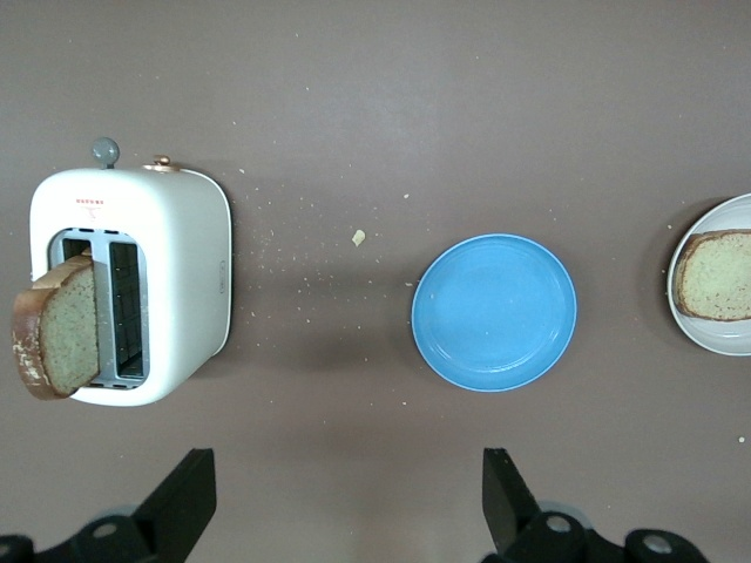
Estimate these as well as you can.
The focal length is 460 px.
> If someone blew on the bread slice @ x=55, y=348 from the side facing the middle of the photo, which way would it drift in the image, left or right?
left
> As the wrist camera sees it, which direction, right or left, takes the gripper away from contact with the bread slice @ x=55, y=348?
right
